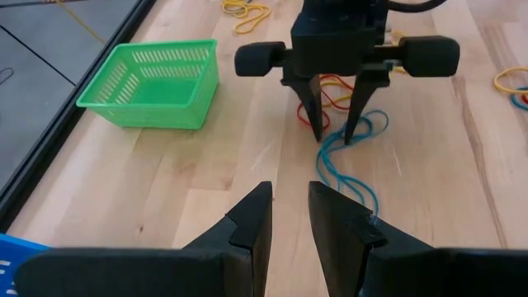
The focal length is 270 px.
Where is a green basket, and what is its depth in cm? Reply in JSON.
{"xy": [151, 87], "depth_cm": 38.8}
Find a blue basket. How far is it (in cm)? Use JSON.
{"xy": [17, 248], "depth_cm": 23.0}
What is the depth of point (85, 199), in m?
0.30
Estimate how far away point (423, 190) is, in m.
0.24
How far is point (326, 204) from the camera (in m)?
0.08
